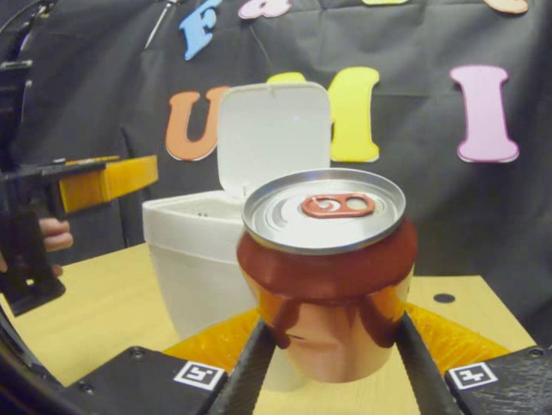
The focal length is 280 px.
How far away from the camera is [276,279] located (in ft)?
0.268

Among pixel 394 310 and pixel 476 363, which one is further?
pixel 394 310

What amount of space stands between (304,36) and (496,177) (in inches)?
30.32

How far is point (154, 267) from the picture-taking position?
29.9 centimetres

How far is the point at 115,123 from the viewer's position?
1090mm

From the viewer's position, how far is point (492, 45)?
0.429 metres

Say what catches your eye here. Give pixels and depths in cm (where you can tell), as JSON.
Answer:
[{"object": "desk", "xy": [113, 315]}, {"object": "white bin", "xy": [191, 254], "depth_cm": 26.8}, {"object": "red can", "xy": [325, 272], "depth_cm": 7.6}]

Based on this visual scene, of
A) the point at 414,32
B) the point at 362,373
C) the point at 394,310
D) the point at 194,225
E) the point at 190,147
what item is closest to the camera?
the point at 394,310

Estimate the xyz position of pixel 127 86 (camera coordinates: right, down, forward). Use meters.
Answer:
(-0.784, -0.636, 1.090)

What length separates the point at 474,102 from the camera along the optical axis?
0.497 m

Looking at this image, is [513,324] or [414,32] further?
[414,32]

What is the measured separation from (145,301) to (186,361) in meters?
0.600

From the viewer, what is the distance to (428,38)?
0.542 m

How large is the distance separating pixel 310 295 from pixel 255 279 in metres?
0.020

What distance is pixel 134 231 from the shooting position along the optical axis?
1.178 metres

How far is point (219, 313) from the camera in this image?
280 mm

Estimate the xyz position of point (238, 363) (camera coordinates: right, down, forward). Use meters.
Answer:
(-0.019, 0.068, 0.090)

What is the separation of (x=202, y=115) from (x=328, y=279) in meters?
0.994
